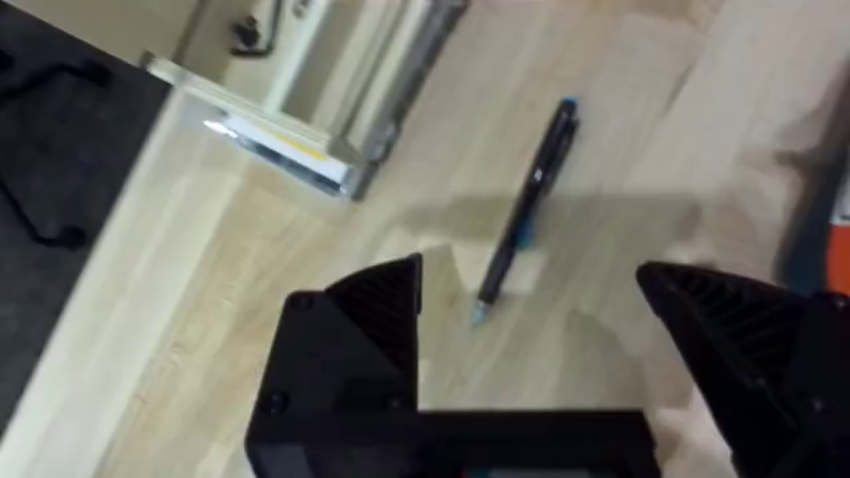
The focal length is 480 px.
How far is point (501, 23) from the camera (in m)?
0.301
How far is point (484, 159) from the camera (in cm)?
29.7
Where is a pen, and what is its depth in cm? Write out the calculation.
Pixel: (553, 150)
Endpoints: (476, 323), (575, 99)
Size in pixels = √((575 - 476)² + (323 - 99)²) = 245 px
Real size ≈ 14.2 cm
Distance from the camera = focal length × real size / size in pixels = 480 × 14.2 / 245 = 27.8 cm
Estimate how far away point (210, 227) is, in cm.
34.2
